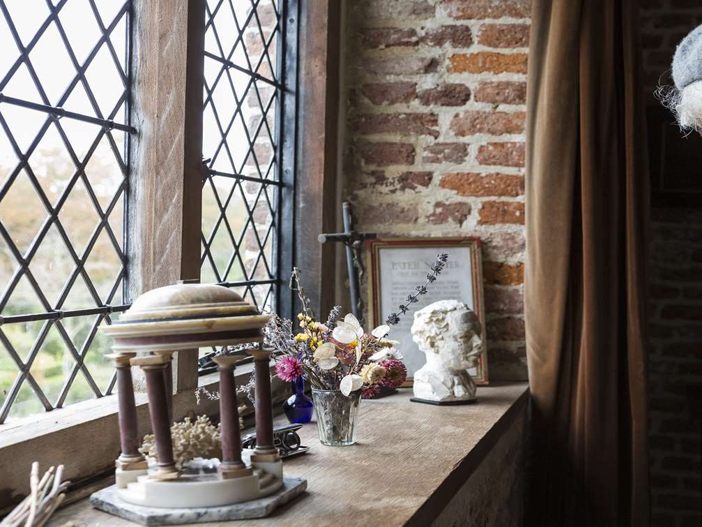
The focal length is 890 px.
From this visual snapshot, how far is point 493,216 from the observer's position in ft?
9.78

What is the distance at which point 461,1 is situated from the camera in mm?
2974

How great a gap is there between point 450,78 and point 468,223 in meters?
0.48

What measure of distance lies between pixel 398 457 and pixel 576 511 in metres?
1.21

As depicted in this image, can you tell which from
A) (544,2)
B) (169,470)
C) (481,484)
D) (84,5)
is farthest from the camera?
(544,2)

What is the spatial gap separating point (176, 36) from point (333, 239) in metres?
1.00

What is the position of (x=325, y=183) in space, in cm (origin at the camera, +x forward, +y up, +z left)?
(286, 25, 8)

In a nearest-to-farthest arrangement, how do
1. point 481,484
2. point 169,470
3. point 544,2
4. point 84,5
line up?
point 169,470 → point 84,5 → point 481,484 → point 544,2

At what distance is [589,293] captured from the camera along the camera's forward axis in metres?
2.83

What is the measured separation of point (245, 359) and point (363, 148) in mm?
915

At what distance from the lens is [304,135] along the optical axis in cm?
288

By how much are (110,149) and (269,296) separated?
932 millimetres

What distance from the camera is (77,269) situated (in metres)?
1.82

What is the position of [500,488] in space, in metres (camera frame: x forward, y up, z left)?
(2.51, -0.63, -0.42)

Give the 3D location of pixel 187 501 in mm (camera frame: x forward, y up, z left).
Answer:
(1435, -382, 262)

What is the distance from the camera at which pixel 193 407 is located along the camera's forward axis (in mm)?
2071

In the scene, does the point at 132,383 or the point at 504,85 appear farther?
the point at 504,85

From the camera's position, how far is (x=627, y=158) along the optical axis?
2.92m

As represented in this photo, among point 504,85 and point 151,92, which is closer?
point 151,92

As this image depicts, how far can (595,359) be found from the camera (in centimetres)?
283

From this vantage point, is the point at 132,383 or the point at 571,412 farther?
the point at 571,412

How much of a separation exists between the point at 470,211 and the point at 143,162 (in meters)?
1.30

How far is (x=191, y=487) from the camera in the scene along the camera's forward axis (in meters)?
1.43
